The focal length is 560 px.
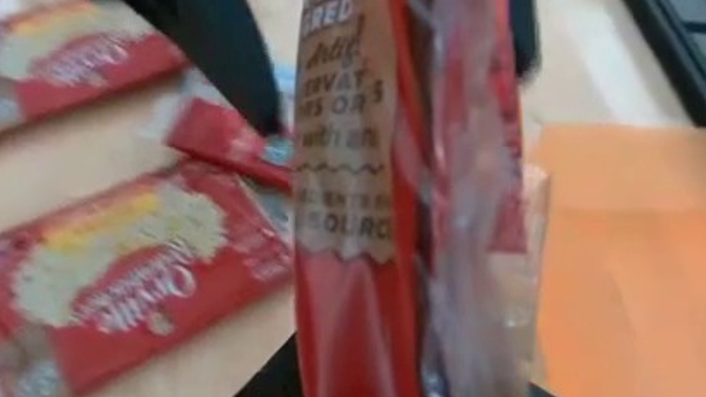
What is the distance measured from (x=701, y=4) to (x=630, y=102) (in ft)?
6.935

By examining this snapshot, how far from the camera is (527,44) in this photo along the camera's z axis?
4.92 inches

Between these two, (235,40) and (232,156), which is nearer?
(235,40)

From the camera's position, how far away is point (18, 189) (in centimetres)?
31.3

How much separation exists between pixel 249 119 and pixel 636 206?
1.013 ft

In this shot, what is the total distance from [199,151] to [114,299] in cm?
10.3

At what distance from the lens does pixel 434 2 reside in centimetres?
6.8

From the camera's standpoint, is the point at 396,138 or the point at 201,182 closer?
the point at 396,138

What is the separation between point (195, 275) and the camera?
0.955 ft

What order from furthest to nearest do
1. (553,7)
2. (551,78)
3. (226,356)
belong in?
1. (553,7)
2. (551,78)
3. (226,356)

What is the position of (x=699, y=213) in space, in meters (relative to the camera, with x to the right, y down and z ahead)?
(0.218, 0.010, 0.370)

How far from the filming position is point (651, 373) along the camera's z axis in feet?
1.032

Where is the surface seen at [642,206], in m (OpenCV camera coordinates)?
(0.175, 0.005, 0.353)

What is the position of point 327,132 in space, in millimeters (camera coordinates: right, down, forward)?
(-3, -8, 70)

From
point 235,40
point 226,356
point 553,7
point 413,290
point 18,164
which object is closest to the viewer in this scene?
point 413,290

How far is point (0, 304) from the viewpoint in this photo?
26.3 centimetres

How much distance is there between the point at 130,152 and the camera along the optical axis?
34.1cm

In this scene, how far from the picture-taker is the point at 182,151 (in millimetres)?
335

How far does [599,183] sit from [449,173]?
0.977ft

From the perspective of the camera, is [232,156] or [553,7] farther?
[553,7]

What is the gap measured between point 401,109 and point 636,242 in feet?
1.133

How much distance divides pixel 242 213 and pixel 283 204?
28mm

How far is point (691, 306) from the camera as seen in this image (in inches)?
13.55
